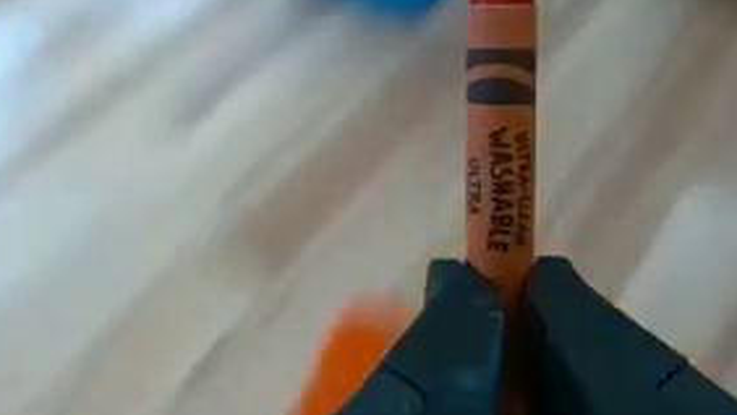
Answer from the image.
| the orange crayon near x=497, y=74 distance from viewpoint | 9.4 centimetres |
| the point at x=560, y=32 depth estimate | 49.0 centimetres |
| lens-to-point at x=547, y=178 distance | 42.0 centimetres |
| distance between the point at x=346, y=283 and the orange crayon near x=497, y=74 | 29.0 centimetres |
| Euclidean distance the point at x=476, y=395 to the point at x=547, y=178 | 36.2 centimetres |
